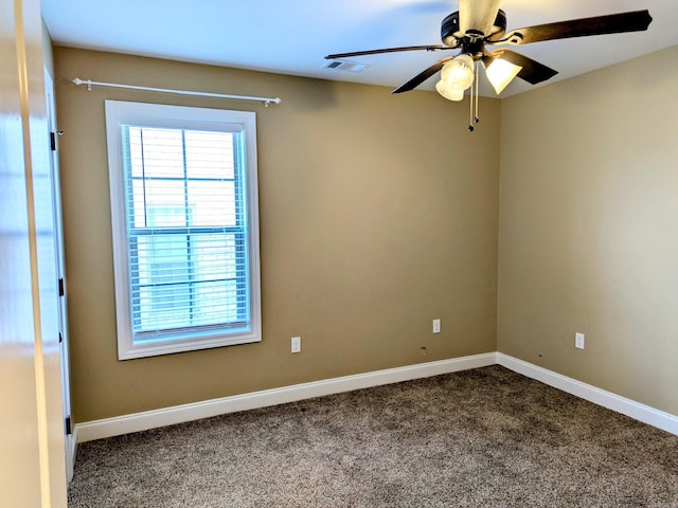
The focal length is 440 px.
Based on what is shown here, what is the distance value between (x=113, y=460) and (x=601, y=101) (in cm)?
397

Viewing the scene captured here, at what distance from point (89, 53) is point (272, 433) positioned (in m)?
2.63

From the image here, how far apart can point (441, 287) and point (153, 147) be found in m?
2.53

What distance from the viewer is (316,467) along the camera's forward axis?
8.23 feet

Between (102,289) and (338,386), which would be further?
(338,386)

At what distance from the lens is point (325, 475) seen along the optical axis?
95.6 inches

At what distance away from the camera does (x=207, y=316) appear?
10.2 feet

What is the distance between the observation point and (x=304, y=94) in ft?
10.8

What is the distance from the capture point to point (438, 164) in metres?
3.77

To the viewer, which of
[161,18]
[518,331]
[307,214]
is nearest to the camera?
[161,18]

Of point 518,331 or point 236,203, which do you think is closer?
point 236,203

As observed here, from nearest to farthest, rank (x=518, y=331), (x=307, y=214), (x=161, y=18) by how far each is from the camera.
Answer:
(x=161, y=18) < (x=307, y=214) < (x=518, y=331)

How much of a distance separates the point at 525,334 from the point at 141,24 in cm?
365

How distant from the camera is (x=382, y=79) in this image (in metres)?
3.35

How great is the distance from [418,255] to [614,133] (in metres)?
1.65

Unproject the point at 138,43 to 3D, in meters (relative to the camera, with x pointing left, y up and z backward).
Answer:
(1.18, 1.24, -2.61)

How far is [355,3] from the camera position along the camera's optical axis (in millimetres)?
2131

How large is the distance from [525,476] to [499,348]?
187 centimetres

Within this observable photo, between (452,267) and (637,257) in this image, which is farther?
(452,267)

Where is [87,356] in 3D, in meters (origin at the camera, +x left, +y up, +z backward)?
(1.60, -0.65, -2.81)

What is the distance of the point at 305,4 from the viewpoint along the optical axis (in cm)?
214

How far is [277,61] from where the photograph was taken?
2.96 metres

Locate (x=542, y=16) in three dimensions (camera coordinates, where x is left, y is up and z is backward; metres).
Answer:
(-1.05, 1.22, -2.28)
